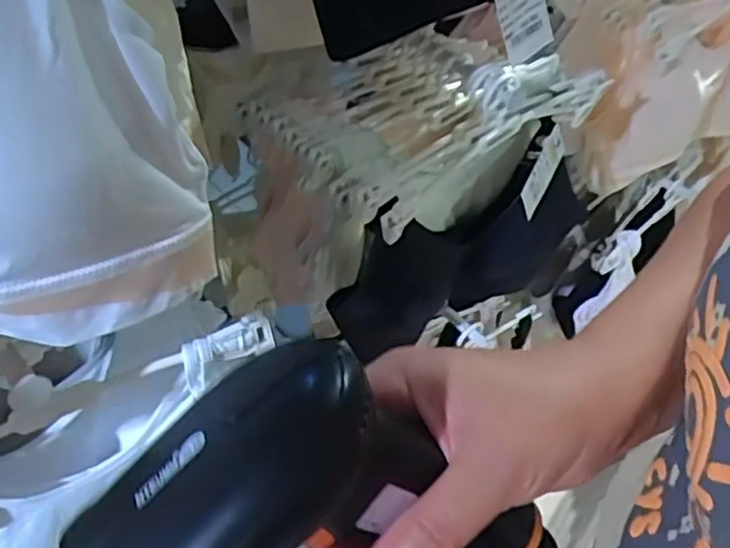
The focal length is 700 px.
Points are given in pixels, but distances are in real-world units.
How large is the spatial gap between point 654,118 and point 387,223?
0.482 m

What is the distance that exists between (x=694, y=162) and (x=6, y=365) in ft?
3.278

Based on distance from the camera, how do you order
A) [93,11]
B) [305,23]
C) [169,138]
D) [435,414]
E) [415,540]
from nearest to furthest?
1. [415,540]
2. [435,414]
3. [93,11]
4. [169,138]
5. [305,23]

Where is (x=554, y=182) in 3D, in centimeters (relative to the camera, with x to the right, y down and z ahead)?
(19.8, -9.6, 72.8)

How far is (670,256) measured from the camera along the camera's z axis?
1.101ft

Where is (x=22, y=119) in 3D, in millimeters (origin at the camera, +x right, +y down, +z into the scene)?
(-127, -58, 269)

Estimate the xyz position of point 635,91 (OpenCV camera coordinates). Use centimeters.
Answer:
(34.1, -23.0, 86.9)

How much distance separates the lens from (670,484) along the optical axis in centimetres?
28.2

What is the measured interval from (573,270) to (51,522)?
0.912 meters

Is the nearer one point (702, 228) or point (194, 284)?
point (702, 228)

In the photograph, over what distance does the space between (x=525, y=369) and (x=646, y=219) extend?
917 millimetres

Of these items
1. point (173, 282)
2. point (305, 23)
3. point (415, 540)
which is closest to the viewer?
point (415, 540)

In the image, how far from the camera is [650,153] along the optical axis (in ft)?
2.994

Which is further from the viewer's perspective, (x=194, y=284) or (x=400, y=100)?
(x=400, y=100)

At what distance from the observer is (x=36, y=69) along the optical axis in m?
0.268

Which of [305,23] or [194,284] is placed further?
[305,23]

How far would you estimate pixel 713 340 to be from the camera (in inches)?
8.79

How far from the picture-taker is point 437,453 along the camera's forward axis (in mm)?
240

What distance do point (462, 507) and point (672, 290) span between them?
150 mm

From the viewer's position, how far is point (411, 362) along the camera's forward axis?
25.6 centimetres

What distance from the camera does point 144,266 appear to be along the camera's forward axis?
1.121 ft

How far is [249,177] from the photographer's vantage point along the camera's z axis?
120.7 cm

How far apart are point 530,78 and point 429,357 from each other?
21.02 inches
